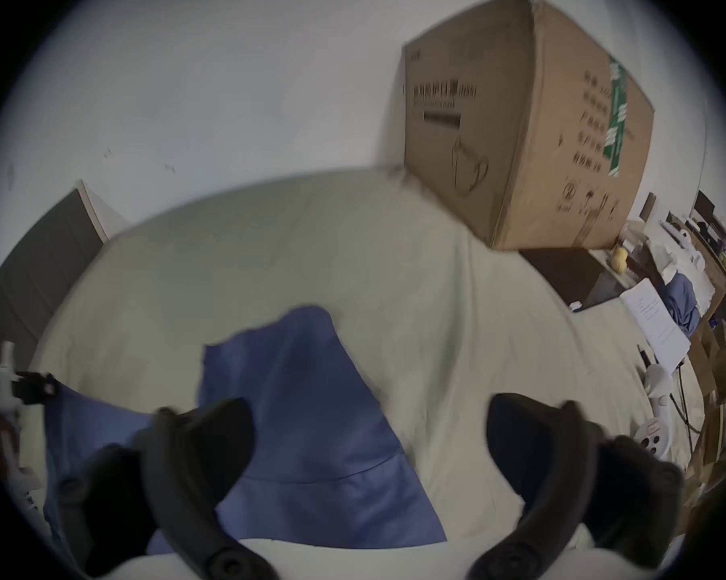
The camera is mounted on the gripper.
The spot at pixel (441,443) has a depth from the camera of 162 mm.
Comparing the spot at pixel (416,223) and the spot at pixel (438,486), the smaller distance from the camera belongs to the spot at pixel (438,486).
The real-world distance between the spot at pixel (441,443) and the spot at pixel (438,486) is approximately 39 mm.
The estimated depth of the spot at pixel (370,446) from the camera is 162 mm.
